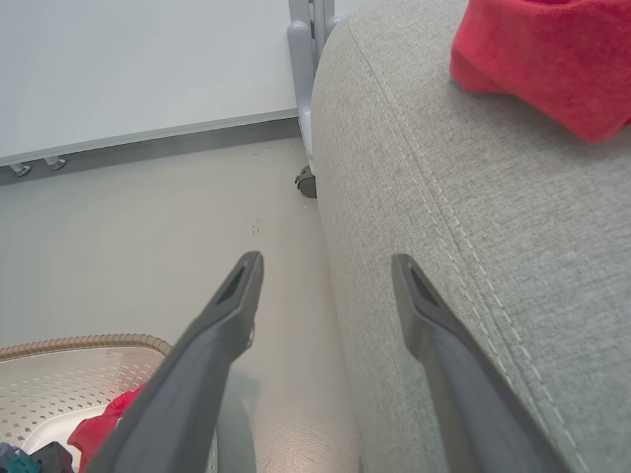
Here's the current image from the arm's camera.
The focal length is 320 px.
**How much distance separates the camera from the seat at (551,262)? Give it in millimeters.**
It's 112 millimeters away.

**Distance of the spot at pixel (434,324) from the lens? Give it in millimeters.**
79 millimeters.

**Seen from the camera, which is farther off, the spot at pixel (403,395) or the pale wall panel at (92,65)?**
The pale wall panel at (92,65), by depth.

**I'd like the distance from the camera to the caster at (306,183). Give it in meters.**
I'd say 0.60 meters.

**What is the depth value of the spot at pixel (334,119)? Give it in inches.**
I'd estimate 10 inches.

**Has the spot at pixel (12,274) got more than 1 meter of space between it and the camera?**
No

